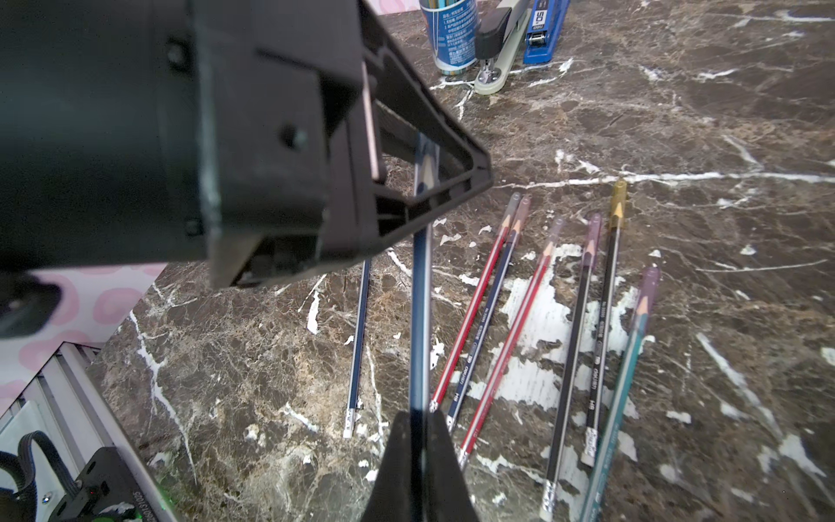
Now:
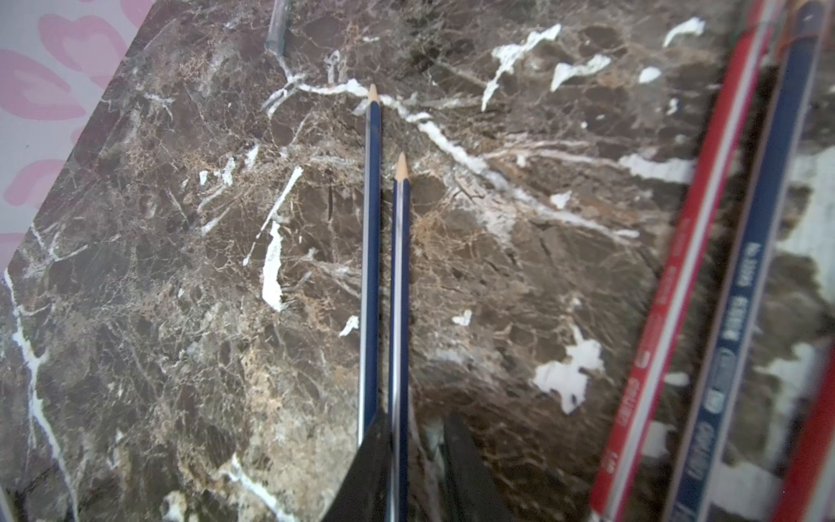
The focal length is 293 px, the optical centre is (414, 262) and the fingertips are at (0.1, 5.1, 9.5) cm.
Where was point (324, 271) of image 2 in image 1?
[339, 315]
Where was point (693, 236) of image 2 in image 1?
[475, 307]
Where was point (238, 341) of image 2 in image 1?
[292, 349]
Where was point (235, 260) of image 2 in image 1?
[293, 309]
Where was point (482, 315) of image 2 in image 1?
[404, 334]
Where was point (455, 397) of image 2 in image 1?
[390, 367]
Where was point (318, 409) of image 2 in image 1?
[331, 377]
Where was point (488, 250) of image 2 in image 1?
[411, 308]
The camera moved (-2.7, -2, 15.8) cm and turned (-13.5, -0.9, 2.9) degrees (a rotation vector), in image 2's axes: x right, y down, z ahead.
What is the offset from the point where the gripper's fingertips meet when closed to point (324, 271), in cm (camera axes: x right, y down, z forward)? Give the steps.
In image 1: (339, 315)
Lens distortion: small
Without the rotation = (339, 315) rotated by (13.5, 0.9, -2.9) degrees = (346, 249)
Parallax in x = 346 - 324 = 22 px
Pixels from centre = 346 - 414 = -68 px
Depth = (focal length * move right - pixels from centre * move ahead) / parallax = (293 * (-2.7) - (-68) * 15.8) / 22 = (-791.1 - (-1074.4)) / 22 = 283.3 / 22 = 12.9 cm
Right of the camera = (x - centre x) * depth / focal length = (324 - 414) * 12.9 / 293 = -4.0 cm
Down from the camera = (y - centre y) * depth / focal length = (271 - 262) * 12.9 / 293 = 0.4 cm
From the fingertips = (right, down, depth) - fingertips = (-4.0, 0.4, 12.9) - (0.1, 5.1, 9.5) = (-4.1, -4.7, 3.4) cm
If I closed now, would that point be between the fingertips? no
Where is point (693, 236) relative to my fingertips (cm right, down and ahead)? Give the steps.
In image 1: (475, 307)
Lens distortion: small
Without the rotation = (475, 307) rotated by (13.5, 0.9, -2.9) degrees = (480, 234)
Parallax in x = 480 - 693 = -213 px
Pixels from centre = 480 - 414 = 66 px
Depth = (focal length * move right - pixels from centre * move ahead) / parallax = (293 * (-2.7) - 66 * 15.8) / (-213) = (-791.1 - 1042.8) / (-213) = -1833.9 / (-213) = 8.6 cm
Right of the camera = (x - centre x) * depth / focal length = (693 - 414) * 8.6 / 293 = 8.2 cm
Down from the camera = (y - centre y) * depth / focal length = (236 - 262) * 8.6 / 293 = -0.8 cm
From the fingertips = (right, down, depth) - fingertips = (8.2, -0.8, 8.6) - (0.1, 5.1, 9.5) = (8.1, -5.9, -0.9) cm
If I closed now, would that point be between the fingertips? no
